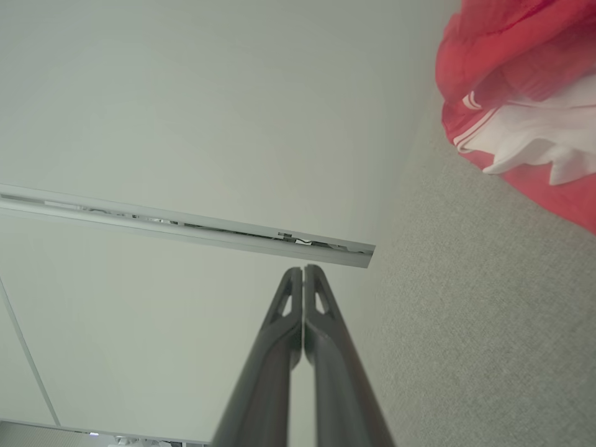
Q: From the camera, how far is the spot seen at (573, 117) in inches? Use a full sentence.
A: The spot seen at (573, 117) appears at a camera distance of 6.1 inches.
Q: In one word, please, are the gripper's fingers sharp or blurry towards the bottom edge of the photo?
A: Blurry
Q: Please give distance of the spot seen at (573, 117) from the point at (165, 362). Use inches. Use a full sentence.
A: From the spot seen at (573, 117) to the point at (165, 362) it is 42.7 inches.
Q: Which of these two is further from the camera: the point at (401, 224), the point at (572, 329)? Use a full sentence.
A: Between the point at (401, 224) and the point at (572, 329), the greater distance from the camera belongs to the point at (401, 224).
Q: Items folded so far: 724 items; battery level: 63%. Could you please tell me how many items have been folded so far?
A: So far, 724 items have been folded.
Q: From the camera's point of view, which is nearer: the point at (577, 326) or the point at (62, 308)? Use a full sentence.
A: In the depth comparison of the point at (577, 326) and the point at (62, 308), the closer one is the point at (577, 326).
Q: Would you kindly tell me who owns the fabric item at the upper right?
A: Sorry, the photo can't show that.
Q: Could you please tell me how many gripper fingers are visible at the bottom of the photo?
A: Two gripper fingers.
